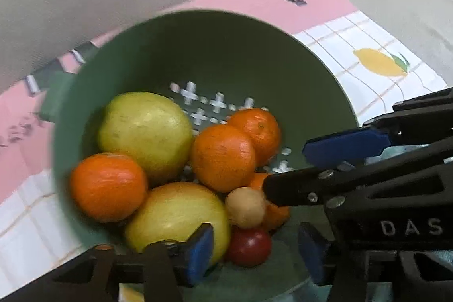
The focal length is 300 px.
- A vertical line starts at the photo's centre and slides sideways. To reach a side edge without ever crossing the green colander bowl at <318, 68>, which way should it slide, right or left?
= left
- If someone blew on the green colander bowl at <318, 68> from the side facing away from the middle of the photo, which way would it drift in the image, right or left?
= left
